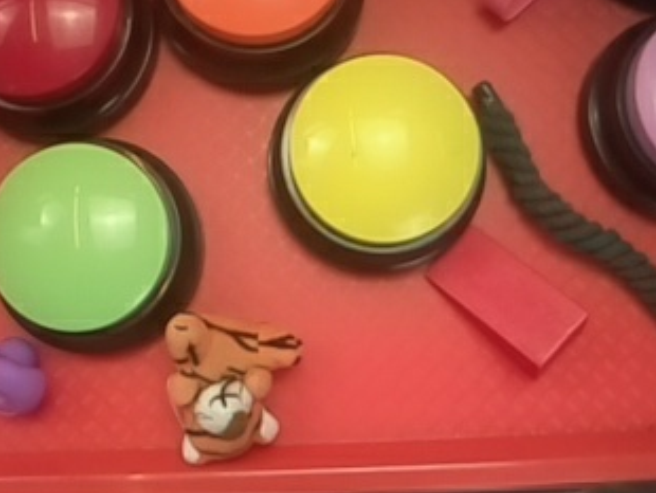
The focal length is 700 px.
Q: Point (x=115, y=309): less than 20 cm from camera?
A: No
Q: Give me the depth of the small orange striped plush tiger located at (x=223, y=384). Use a full sentence.
A: The camera is separated from the small orange striped plush tiger located at (x=223, y=384) by 25.2 cm.
Q: Give the depth of the green dome button located at (x=81, y=238) relative to the camera. Use a full sentence.
A: From where the picture was taken, the green dome button located at (x=81, y=238) is about 25.2 cm away.
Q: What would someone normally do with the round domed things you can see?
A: They look like push buttons, which are normally pressed to trigger something such as a sound or a light.
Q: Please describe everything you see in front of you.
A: I see a red tray holding several domed buttons in colors such as green, yellow, red and orange, each with a black base. A small orange figure with dark stripes lies near the front edge, with part of a purple object to its left. On the right there is a reddish rectangular block and a dark, twisted, rope-like piece.
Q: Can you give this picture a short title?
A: Bright Buttons and Toys
Q: Guess how far the red plastic tray located at (x=367, y=451) is from the lens. Use a full sentence.
A: The range from the camera to the red plastic tray located at (x=367, y=451) is 27.2 cm.
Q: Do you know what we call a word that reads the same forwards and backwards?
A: It is called a palindrome.
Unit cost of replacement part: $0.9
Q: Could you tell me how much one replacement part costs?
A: One replacement part costs $0.9.
